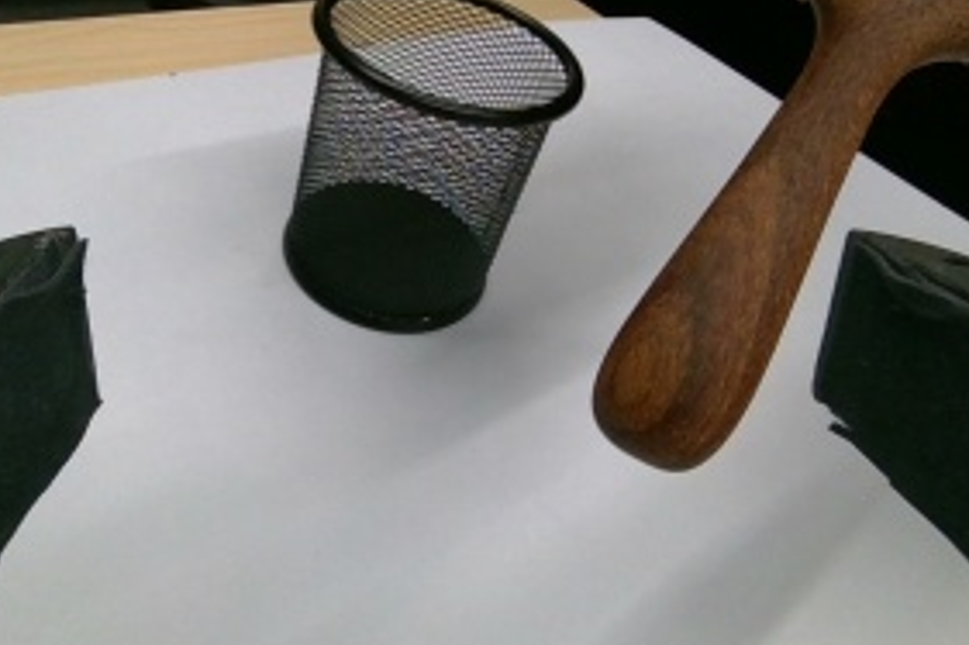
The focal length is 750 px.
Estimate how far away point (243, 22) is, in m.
0.466
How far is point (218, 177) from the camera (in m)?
0.318
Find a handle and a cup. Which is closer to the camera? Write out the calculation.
Handle: at (684, 367), depth ≈ 14.8 cm
Cup: at (377, 229), depth ≈ 24.9 cm
Comparison: 14.8 < 24.9
Answer: handle
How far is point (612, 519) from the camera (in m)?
0.241
